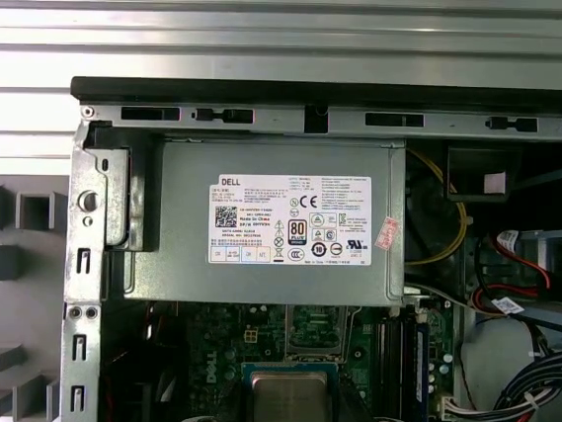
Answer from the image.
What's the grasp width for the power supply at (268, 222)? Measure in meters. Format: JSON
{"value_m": 0.077}

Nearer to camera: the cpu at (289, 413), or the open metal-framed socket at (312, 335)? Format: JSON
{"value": "cpu"}

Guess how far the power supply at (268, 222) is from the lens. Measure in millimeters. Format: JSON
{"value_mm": 186}

